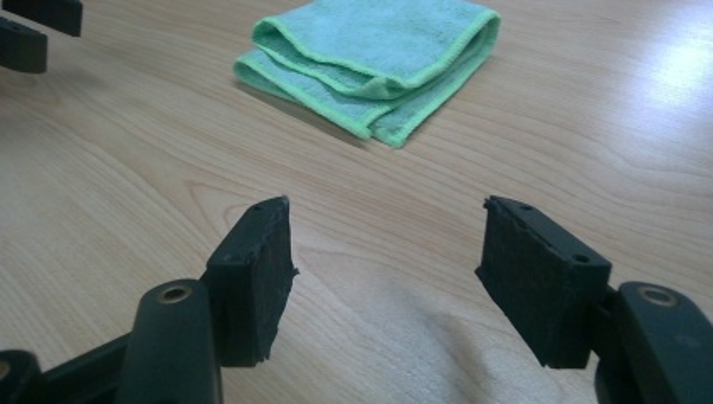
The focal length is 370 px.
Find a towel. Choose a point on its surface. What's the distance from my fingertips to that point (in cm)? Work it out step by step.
Where the fingertips would meet: at (384, 229), depth ≈ 11.2 cm
Towel: at (367, 59), depth ≈ 20.3 cm
Forward = object depth − fingertip depth = 20.3 − 11.2 = 9.1 cm
Right of the fingertips ≈ -0.2 cm
Down from the fingertips ≈ -8.8 cm
Total distance = √(forward² + right² + down²) = √(9.1² + (-0.2)² + (-8.8)²) = 12.7 cm
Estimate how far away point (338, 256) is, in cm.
14.7
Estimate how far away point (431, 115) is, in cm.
20.5
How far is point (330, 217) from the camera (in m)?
0.161
